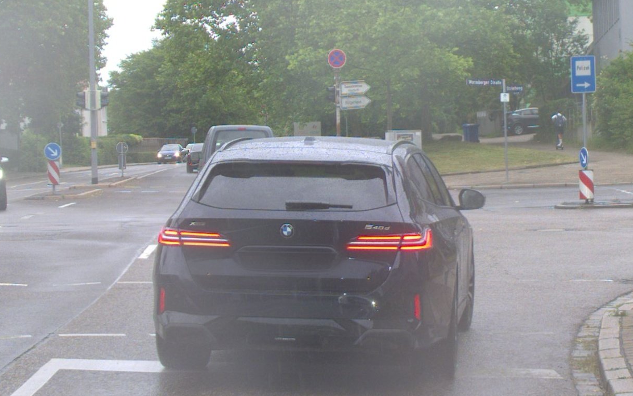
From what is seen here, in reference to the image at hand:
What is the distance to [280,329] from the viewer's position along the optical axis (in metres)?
10.1

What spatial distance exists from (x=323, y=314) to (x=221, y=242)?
0.73 metres

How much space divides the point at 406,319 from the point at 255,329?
2.82ft

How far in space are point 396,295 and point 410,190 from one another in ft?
1.96

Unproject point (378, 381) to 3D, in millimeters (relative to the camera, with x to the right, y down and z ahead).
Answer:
(349, 1020, 10004)

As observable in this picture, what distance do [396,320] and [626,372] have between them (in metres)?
1.96

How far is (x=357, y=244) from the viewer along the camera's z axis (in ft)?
33.0

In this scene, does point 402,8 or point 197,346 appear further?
point 402,8

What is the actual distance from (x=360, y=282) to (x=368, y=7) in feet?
171

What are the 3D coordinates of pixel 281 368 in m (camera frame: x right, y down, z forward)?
(-0.20, 0.95, 10.07)

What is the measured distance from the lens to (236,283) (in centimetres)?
1006

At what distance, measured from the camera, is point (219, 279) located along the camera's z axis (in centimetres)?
1023

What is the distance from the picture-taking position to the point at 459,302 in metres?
10.0

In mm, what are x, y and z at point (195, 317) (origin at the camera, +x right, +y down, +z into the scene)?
(-692, 675, 10171)

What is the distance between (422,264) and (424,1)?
53.7 meters

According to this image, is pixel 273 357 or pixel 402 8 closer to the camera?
pixel 273 357

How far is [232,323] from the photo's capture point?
1010cm

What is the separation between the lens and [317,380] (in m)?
10.2

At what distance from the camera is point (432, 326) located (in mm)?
10078

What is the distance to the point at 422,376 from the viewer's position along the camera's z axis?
10.0m

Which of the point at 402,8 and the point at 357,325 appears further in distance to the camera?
the point at 402,8
